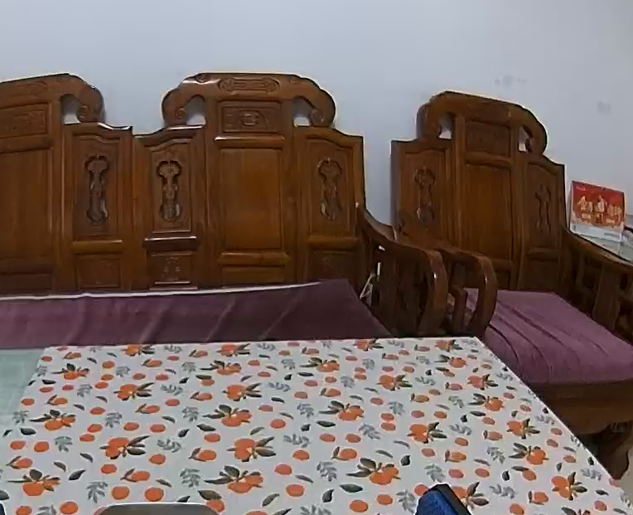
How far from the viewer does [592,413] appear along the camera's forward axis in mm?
1196

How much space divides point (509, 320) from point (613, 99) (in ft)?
3.82

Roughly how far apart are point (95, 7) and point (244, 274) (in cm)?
97.8

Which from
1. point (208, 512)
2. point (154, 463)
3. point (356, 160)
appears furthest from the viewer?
point (356, 160)

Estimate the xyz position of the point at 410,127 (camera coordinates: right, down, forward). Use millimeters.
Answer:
(324, -439, 1662)

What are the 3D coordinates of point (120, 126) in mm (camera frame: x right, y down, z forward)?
(-575, -419, 1446)

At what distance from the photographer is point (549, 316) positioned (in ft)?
4.78

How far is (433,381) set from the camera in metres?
0.83

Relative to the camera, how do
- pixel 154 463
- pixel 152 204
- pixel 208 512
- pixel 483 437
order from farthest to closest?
pixel 152 204 → pixel 483 437 → pixel 154 463 → pixel 208 512

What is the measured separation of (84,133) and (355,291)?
961 mm

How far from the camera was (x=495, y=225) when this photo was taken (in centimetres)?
171.9

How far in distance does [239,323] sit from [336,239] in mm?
462

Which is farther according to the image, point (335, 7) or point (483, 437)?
point (335, 7)

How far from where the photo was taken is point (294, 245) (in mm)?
1559

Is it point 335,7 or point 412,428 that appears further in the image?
point 335,7

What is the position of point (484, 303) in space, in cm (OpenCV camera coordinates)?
(37.6, 8.8, 109.3)

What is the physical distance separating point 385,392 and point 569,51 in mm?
1656

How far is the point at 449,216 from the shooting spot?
5.519 feet

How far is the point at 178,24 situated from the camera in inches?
56.40

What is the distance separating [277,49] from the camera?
151.6 cm

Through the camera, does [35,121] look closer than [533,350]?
No

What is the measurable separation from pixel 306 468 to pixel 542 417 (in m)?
0.42

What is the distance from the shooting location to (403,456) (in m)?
0.63
